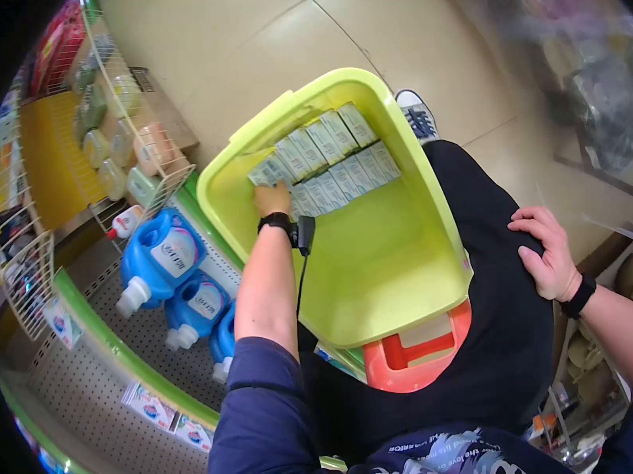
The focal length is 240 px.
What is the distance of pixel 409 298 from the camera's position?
1.720ft

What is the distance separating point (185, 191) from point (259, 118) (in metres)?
0.366

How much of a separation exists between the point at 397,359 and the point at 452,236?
2.013ft

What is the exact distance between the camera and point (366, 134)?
0.456 meters

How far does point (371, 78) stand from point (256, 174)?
330 millimetres

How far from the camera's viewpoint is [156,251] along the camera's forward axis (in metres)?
0.470

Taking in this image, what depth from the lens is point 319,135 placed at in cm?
47.0

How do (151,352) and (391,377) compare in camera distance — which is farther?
(151,352)

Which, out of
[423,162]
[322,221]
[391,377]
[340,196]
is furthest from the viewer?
[322,221]

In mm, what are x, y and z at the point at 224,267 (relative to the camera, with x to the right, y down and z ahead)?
(-264, 84, 655)

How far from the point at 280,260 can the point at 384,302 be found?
31.6 centimetres

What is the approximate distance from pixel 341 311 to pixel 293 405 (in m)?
0.438

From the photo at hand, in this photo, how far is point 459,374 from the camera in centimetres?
27.0

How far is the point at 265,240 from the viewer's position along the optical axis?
0.382 metres

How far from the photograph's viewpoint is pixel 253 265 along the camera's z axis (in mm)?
343

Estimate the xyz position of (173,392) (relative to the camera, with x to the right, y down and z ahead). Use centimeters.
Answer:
(-28.2, 28.3, 32.8)

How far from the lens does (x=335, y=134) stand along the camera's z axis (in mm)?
465

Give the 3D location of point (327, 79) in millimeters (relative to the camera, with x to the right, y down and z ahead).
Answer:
(9, -222, 291)

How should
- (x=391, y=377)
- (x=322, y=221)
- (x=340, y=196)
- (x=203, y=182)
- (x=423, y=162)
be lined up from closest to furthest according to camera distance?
(x=423, y=162), (x=203, y=182), (x=391, y=377), (x=340, y=196), (x=322, y=221)

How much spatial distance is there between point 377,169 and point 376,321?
1.179 feet

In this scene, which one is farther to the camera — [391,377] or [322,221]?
[322,221]

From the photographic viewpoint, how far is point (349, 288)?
0.662m
